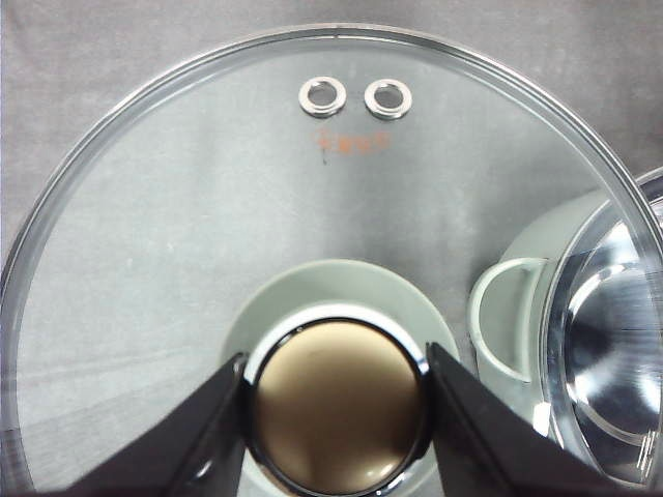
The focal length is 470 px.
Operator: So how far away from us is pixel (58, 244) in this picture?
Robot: about 413 millimetres
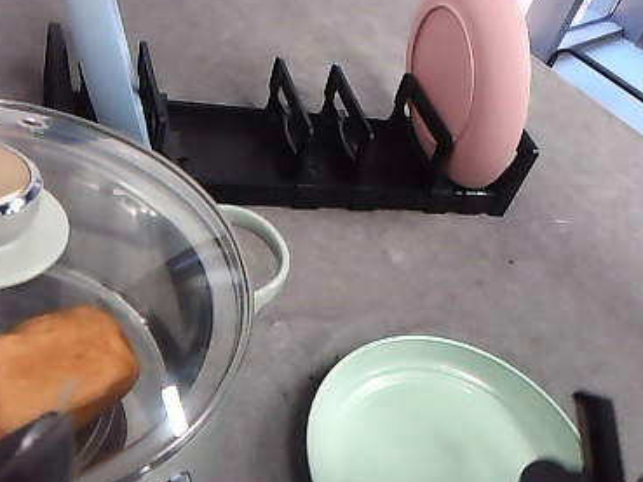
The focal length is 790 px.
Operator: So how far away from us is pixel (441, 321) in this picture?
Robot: about 623 millimetres
